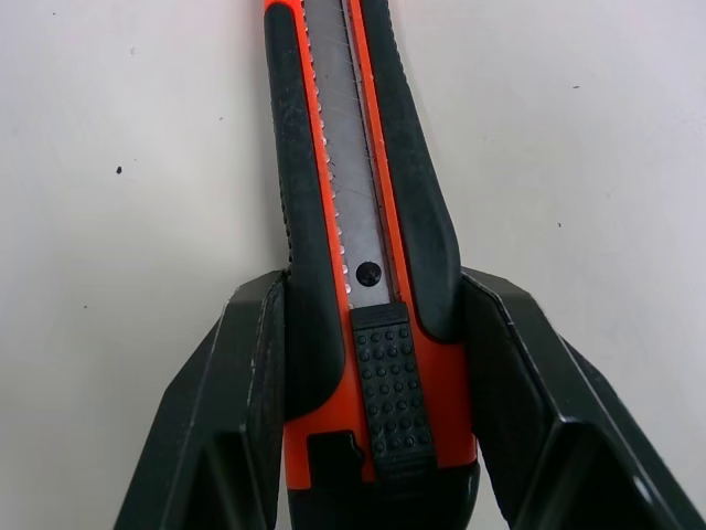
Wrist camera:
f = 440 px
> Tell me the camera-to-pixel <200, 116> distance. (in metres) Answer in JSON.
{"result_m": 0.111}
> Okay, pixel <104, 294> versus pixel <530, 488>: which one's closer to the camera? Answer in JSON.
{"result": "pixel <530, 488>"}
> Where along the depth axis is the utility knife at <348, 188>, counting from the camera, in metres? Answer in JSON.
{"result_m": 0.091}
